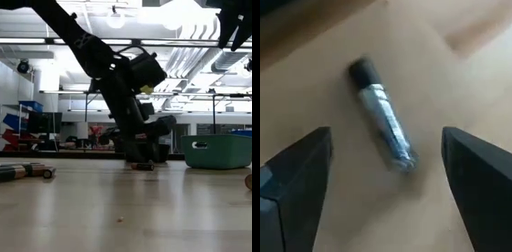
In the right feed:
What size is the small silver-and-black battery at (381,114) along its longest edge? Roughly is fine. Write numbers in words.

five centimetres

